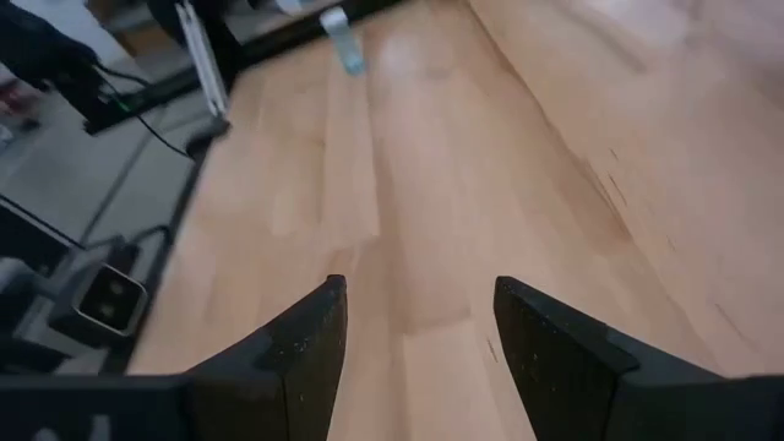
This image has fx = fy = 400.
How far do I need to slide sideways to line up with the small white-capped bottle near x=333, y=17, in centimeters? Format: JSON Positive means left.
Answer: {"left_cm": 7.1}
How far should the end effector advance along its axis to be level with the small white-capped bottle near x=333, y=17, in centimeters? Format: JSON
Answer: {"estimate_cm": 37.5}
